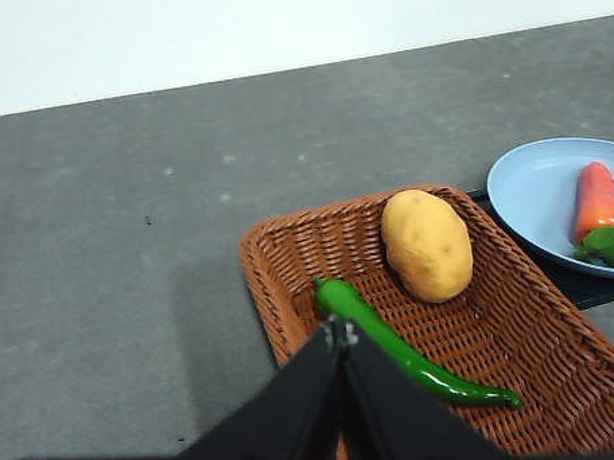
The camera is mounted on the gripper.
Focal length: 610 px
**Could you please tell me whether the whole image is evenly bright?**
No, the bottom centre of the image is much darker than the rest.

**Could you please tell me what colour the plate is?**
The plate is light blue.

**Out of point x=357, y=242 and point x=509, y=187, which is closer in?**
Point x=357, y=242.

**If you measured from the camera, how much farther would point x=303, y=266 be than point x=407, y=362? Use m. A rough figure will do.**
Approx. 0.10 meters.

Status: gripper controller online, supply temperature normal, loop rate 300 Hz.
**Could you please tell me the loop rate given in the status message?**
The loop rate is 300 Hz.

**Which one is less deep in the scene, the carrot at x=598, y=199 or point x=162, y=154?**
The carrot at x=598, y=199.

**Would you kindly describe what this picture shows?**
A brown woven basket holding a green pepper-shaped item and a yellow lumpy item sits on a grey surface, next to a plate with an orange-red carrot-like item on it.

